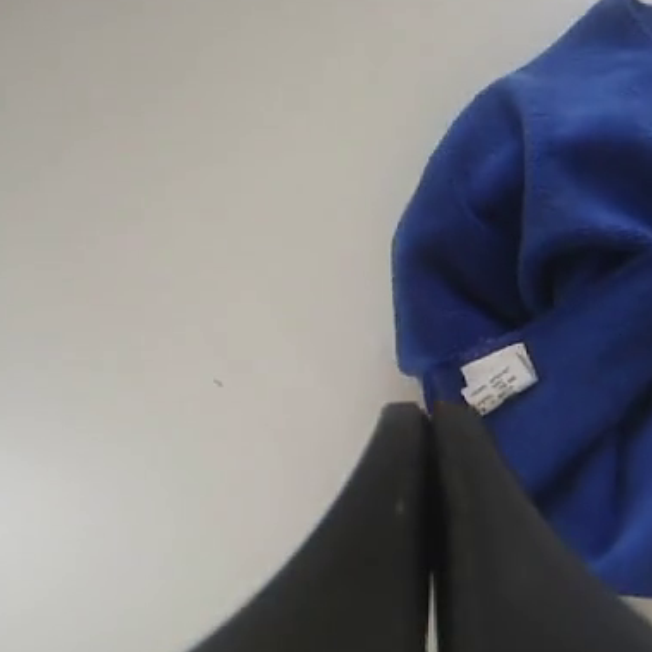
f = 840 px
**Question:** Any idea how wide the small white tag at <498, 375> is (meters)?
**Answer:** 0.017 m

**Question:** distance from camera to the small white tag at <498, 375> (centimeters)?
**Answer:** 32.3 cm

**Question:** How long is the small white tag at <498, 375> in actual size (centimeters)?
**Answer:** 2.9 cm

